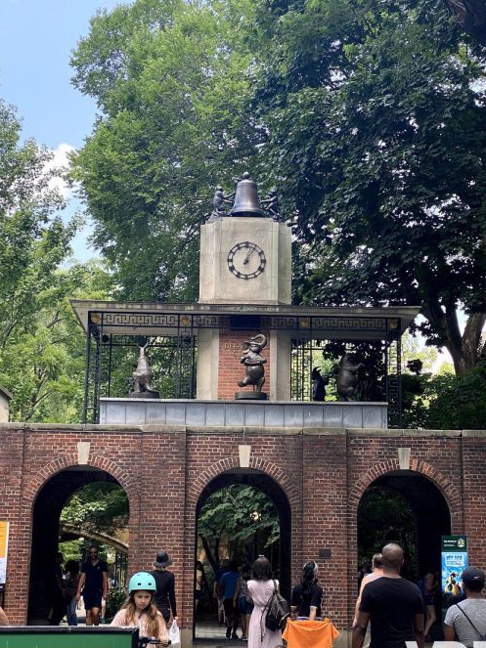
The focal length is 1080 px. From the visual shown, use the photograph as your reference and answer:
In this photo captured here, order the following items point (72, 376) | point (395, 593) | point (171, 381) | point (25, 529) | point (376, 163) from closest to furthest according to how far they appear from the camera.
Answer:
point (395, 593)
point (25, 529)
point (376, 163)
point (171, 381)
point (72, 376)

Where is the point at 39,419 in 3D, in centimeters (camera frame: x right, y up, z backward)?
(-811, -382, -4324)

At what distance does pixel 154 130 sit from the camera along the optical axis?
35.8 m

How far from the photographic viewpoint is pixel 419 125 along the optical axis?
88.6ft

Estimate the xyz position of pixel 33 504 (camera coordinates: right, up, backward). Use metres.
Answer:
(-4.08, -3.52, -21.12)

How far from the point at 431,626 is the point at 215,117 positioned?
18773 millimetres

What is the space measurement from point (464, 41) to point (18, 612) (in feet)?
56.5

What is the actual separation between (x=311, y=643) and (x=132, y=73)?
30446mm

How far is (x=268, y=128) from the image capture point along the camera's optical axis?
31925 millimetres

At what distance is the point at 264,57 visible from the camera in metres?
32.3

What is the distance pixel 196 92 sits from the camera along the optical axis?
119 feet

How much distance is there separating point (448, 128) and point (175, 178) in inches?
427

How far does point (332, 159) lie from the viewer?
2831cm

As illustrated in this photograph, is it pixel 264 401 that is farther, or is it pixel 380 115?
pixel 380 115

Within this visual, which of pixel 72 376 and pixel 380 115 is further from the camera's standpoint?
pixel 72 376

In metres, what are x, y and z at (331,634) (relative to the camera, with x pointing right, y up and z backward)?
(0.90, -3.19, -11.07)

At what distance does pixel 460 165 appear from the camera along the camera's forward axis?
26.8 m

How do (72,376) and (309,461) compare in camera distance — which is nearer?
(309,461)

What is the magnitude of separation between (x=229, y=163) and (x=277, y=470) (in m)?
16.1

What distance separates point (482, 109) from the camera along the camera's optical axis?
2841cm

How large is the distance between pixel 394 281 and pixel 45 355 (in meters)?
16.2

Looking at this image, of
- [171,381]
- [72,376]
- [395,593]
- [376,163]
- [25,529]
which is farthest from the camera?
[72,376]

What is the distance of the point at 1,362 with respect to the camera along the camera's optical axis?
1498 inches
